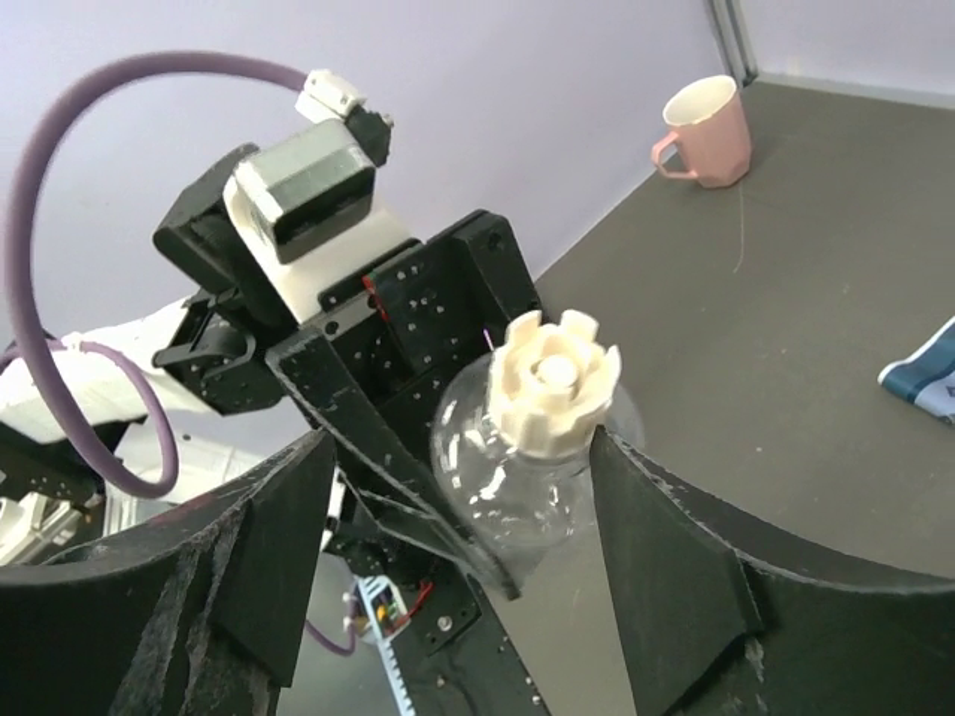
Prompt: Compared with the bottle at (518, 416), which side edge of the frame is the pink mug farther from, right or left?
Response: left

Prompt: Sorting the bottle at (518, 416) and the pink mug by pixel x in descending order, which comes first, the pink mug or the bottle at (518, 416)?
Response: the pink mug

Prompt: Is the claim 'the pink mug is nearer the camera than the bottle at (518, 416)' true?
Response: no

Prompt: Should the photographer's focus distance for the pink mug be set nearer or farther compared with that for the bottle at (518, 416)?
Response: farther

